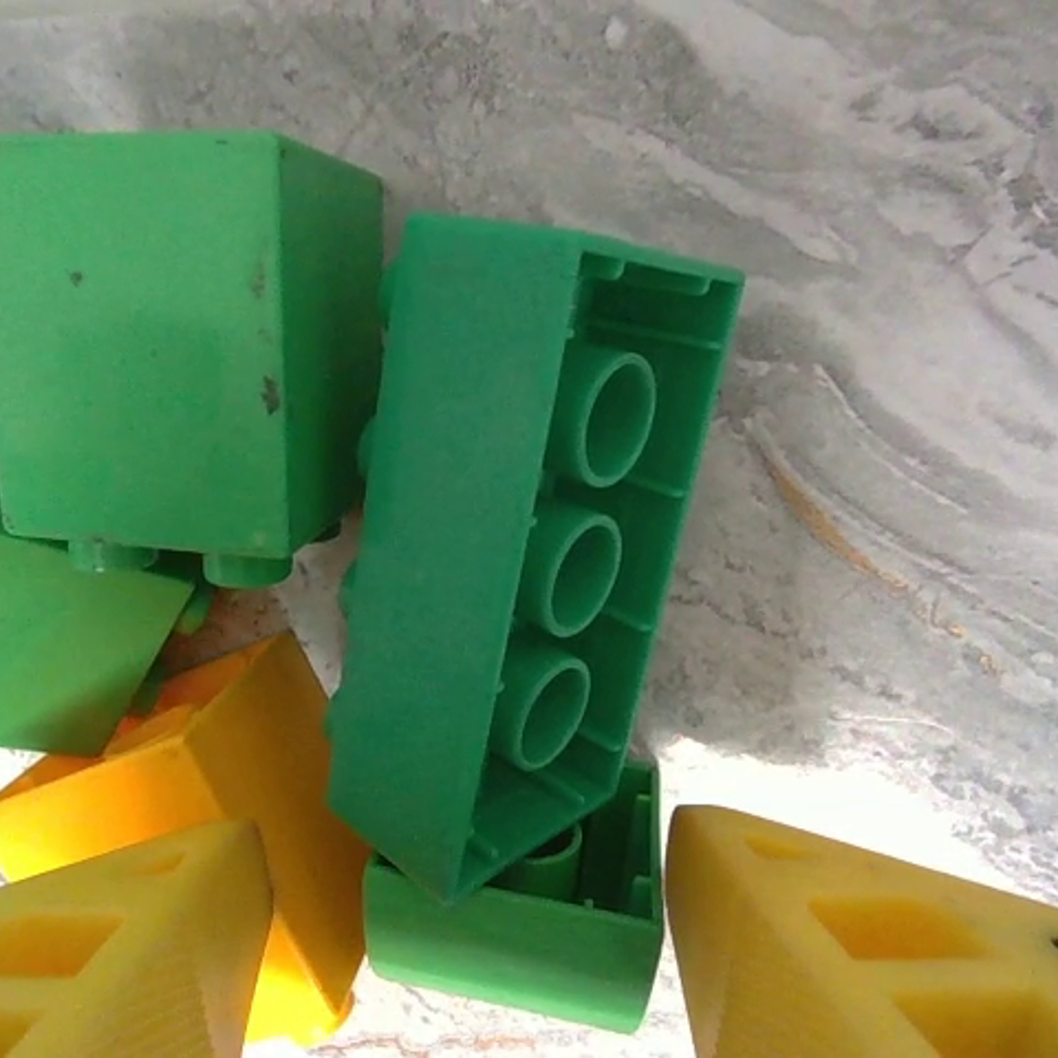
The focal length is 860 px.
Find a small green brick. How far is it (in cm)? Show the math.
Location: (177, 281)
Edge pixels: (170, 132), (180, 549)
Apparent span = √((180 − 170)² + (549 − 132)²) = 417 px
Actual span ≈ 3.8 cm
Depth = focal length × actual span / apparent span = 860 × 3.8 / 417 = 7.8 cm
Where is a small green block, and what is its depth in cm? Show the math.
Location: (558, 937)
Edge pixels: (364, 897), (660, 897)
Apparent span = 660 − 364 = 296 px
Actual span ≈ 3.1 cm
Depth = focal length × actual span / apparent span = 860 × 3.1 / 296 = 9.0 cm
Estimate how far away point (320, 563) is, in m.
0.116
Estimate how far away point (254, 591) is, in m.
0.120
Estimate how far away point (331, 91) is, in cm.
10.0
